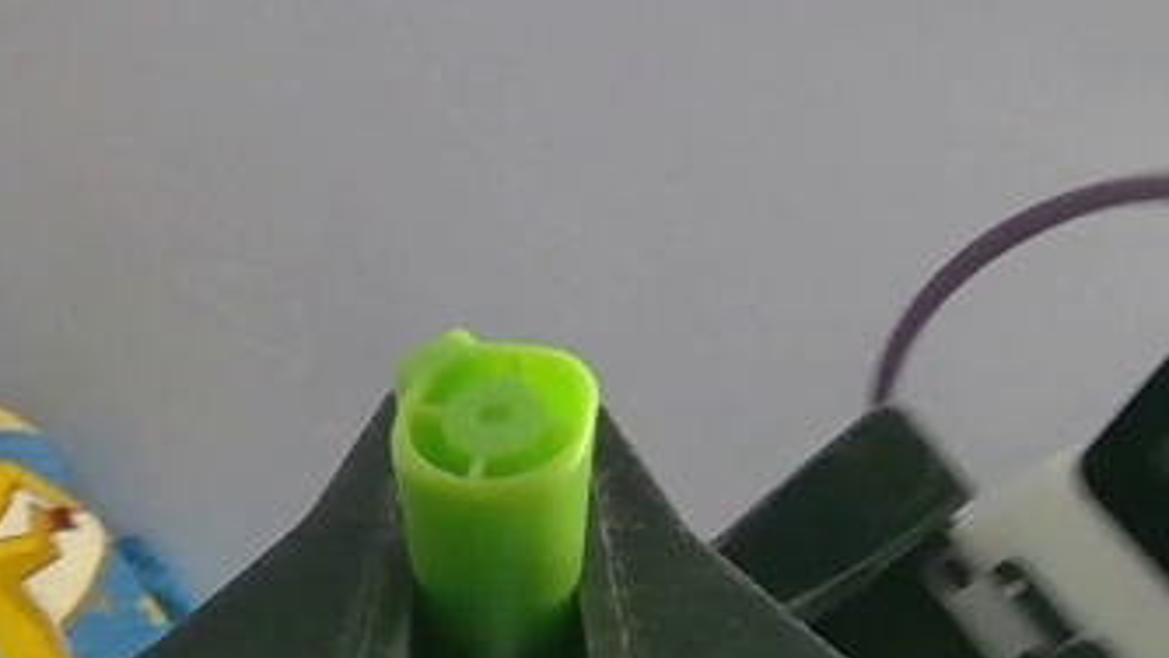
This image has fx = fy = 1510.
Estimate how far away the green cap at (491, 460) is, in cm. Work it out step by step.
True size ≈ 1.8 cm
Edges: (479, 635), (500, 345)
Size in pixels = sqrt((500 - 479)^2 + (635 - 345)^2) = 291 px
Depth = focal length * true size / size in pixels = 1510 * 1.8 / 291 = 9.3 cm
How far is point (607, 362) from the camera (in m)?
0.85
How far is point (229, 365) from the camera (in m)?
0.89
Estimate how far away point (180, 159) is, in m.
0.88
